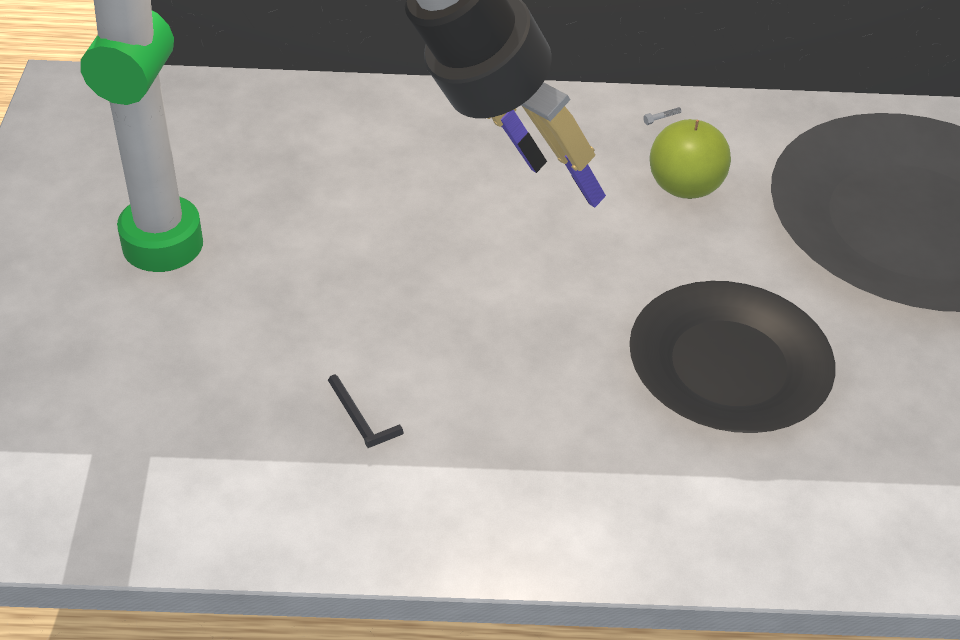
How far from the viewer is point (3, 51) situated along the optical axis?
2.442 meters

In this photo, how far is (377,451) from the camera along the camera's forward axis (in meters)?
1.004

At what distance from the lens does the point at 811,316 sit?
3.670 feet

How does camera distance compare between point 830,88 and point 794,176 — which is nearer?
point 794,176

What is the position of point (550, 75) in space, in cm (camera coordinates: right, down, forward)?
(9.0, -31.1, 170.6)

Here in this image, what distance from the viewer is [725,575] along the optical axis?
939 millimetres

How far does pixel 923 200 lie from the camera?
1221 mm

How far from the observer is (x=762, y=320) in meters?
1.102

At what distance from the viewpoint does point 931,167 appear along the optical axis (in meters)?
1.253

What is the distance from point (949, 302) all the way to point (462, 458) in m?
0.433

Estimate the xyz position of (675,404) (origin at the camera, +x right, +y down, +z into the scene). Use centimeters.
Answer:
(15.0, 6.5, 102.8)

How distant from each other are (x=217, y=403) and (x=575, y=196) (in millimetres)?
384

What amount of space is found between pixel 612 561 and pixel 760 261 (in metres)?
0.345

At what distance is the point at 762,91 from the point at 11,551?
0.825 meters

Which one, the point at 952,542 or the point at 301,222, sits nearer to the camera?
the point at 952,542

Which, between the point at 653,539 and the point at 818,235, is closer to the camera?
the point at 653,539

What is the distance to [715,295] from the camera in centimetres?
111.4
